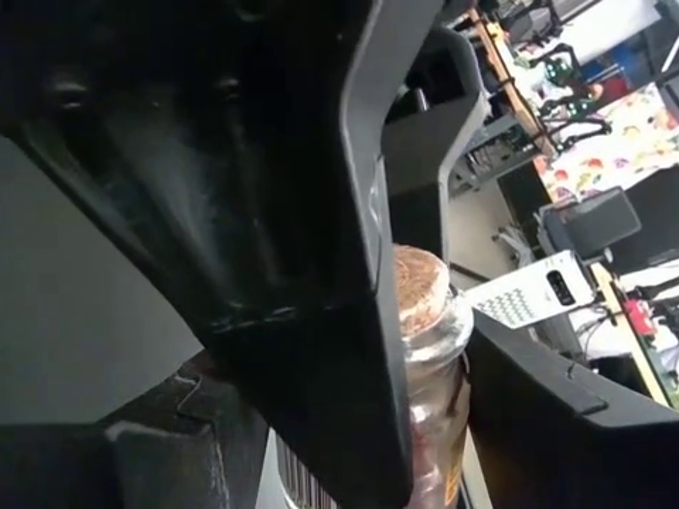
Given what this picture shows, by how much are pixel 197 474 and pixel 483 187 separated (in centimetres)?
468.8

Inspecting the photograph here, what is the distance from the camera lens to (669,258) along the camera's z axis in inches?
153.25

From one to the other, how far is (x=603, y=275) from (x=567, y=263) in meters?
1.456

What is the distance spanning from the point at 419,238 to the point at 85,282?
234 mm

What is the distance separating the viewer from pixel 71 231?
0.282m

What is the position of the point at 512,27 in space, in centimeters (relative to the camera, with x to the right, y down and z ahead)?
(138.8, -181.9, 369.8)

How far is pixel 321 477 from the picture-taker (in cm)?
7.6

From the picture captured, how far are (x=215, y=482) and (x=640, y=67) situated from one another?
5.238 meters

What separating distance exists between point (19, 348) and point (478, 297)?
1.422 metres

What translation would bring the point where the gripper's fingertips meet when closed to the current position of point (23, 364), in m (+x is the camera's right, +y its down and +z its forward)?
(-0.171, 0.039, 0.123)

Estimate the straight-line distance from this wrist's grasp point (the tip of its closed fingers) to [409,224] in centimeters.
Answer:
3.3

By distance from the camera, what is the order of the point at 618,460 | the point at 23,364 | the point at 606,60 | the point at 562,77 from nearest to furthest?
the point at 618,460
the point at 23,364
the point at 562,77
the point at 606,60

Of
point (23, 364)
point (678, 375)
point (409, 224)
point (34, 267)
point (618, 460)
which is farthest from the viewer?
point (678, 375)

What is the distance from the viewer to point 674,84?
414.2 cm

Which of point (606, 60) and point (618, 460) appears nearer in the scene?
point (618, 460)

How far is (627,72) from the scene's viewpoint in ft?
13.875

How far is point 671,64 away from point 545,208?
68.65 inches

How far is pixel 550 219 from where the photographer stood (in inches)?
151.38

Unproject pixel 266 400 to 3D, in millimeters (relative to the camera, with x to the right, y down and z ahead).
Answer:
(-11, 23, 71)

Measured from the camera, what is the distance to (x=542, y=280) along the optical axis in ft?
4.624

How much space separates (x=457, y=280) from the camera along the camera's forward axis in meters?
3.111

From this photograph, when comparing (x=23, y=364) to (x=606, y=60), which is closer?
(x=23, y=364)

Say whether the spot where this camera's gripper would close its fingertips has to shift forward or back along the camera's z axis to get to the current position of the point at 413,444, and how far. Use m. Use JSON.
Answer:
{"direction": "back", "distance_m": 0.025}

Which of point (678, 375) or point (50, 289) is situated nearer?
point (50, 289)

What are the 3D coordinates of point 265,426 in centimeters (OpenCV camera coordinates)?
(-1.4, 3.2, 8.7)

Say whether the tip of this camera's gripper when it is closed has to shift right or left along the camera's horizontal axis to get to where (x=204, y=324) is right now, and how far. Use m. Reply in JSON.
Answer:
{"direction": "left", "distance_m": 0.027}

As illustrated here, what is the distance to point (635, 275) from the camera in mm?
3961
